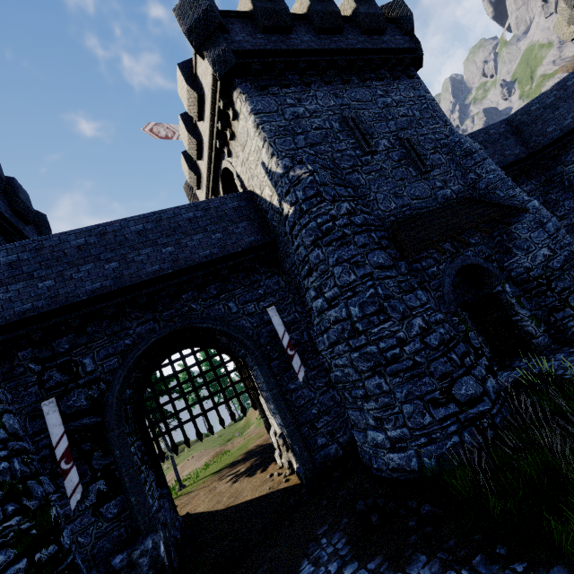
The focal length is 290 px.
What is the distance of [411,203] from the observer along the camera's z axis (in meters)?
11.0

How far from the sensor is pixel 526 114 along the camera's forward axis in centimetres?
1602

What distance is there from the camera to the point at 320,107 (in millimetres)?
11273

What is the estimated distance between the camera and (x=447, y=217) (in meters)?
10.5

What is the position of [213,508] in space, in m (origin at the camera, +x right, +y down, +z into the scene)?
(-3.11, 9.30, 12.08)

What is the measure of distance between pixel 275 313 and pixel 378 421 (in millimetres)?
4730

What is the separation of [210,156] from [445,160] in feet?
35.7

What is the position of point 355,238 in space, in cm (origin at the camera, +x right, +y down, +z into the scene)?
(208, -148, 870)

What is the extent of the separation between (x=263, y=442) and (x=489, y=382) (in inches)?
554

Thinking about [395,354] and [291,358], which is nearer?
[395,354]

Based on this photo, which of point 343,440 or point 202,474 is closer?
point 343,440

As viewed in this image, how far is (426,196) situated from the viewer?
37.3 ft

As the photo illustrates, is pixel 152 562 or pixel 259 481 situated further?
pixel 259 481

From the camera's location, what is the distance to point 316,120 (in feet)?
35.9

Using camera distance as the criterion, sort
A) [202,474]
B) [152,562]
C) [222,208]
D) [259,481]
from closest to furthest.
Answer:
[152,562] < [222,208] < [259,481] < [202,474]

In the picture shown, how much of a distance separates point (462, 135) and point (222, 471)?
2115cm

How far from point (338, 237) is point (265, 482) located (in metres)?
10.6

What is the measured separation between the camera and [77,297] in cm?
916

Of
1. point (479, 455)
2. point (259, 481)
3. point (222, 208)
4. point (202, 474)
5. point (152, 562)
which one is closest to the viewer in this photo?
point (479, 455)

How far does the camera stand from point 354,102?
12.0m

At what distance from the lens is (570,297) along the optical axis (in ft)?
34.7

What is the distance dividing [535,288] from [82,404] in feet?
53.3

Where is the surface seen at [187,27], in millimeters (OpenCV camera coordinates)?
(-3526, -9238, 10211)
